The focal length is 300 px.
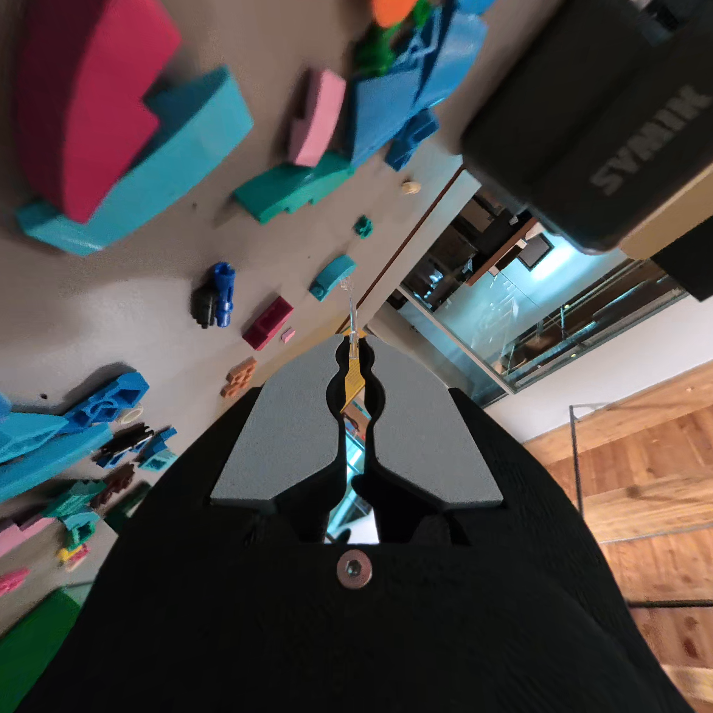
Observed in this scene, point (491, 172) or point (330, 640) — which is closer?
point (330, 640)

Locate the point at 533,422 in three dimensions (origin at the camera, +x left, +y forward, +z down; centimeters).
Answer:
(-233.7, 400.9, 87.1)

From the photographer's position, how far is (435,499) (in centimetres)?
6.4

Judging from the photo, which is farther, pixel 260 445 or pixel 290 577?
pixel 260 445

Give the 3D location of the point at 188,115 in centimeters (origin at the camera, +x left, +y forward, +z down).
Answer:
(2.1, 3.9, -3.1)

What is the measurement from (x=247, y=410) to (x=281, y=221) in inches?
2.16

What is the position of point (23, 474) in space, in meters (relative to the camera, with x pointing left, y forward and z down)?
(0.076, 0.070, 0.027)

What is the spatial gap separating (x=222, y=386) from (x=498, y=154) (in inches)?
7.02

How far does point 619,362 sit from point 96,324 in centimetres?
424.4

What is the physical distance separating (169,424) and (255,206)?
117 millimetres

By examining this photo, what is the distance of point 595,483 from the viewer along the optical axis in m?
3.284

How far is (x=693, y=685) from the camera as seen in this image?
5.056 feet

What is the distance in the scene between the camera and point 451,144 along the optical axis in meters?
0.155

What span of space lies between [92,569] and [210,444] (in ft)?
0.887

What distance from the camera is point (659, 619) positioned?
6.882ft

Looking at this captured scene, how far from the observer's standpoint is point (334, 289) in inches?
7.37

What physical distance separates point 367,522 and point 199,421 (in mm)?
5171

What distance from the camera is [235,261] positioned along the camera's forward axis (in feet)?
0.277

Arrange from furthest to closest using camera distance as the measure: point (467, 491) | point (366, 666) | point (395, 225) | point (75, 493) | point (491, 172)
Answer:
point (395, 225) → point (491, 172) → point (75, 493) → point (467, 491) → point (366, 666)

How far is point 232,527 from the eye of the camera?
0.059 m

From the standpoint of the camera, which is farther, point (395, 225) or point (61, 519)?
point (395, 225)

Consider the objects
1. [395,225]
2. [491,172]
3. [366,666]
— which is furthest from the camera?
[395,225]

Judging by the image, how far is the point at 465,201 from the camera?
13.57 inches
